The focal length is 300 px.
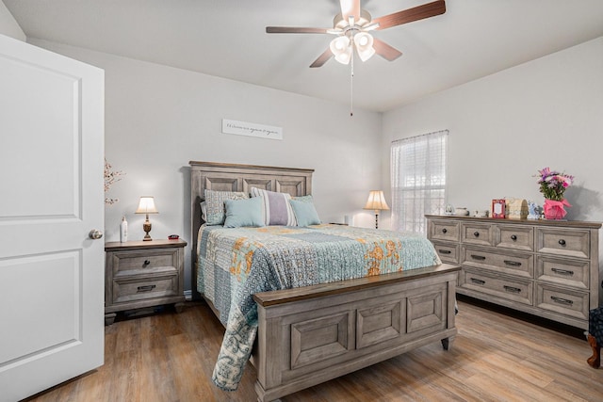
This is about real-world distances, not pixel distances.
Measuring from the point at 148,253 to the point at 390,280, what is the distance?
2284 mm

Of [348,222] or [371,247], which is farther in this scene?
[348,222]

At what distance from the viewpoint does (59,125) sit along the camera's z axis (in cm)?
183

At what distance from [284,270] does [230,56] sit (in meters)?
2.51

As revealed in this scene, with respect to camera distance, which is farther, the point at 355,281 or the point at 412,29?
the point at 412,29

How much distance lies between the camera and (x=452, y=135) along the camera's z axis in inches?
161

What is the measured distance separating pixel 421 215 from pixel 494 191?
104cm

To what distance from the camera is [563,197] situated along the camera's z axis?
3.01m

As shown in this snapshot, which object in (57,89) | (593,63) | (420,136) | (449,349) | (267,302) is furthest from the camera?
(420,136)

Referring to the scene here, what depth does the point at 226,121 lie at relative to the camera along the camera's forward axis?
3809mm

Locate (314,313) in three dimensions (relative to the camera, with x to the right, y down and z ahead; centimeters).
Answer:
(7, 65, 172)

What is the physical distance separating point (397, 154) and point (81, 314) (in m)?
4.44

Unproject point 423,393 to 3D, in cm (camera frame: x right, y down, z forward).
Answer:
(73, 115, 178)

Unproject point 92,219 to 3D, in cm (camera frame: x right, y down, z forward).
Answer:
(-135, 12, 194)

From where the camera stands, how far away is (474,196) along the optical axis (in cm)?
384

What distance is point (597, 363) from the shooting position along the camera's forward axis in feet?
6.76

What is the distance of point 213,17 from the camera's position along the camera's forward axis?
8.15 feet

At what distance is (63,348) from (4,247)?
700 mm

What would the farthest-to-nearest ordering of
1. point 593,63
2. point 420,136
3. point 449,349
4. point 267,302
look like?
point 420,136 > point 593,63 > point 449,349 > point 267,302

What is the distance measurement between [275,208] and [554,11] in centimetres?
295

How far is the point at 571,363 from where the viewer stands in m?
2.11

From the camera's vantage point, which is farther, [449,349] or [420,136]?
[420,136]

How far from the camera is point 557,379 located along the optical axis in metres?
1.92
